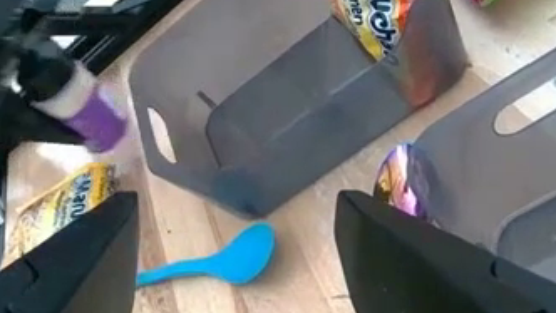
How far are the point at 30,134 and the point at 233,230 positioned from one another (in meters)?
0.182

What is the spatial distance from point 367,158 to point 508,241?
0.093m

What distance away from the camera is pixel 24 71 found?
40.0cm

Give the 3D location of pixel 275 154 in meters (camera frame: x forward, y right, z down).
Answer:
(0.322, -0.003, -0.001)

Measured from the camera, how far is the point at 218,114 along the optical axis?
17.27 inches

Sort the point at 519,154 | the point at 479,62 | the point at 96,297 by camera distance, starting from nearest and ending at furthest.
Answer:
1. the point at 96,297
2. the point at 519,154
3. the point at 479,62

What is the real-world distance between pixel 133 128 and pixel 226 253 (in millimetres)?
199

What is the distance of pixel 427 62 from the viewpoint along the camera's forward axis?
31.9cm

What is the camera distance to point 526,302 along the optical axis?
0.227 feet

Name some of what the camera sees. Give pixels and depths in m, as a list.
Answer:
- purple jar (92, 123): 0.429 m

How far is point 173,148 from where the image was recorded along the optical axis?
379 millimetres

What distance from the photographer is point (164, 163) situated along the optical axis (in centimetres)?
32.7

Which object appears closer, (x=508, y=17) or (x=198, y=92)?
(x=508, y=17)

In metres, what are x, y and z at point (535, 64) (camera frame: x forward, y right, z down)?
(0.223, 0.096, -0.036)

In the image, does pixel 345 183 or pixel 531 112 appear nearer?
pixel 531 112

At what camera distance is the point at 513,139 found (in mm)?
299

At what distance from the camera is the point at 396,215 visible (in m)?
0.097

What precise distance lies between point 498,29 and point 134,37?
37.1 cm
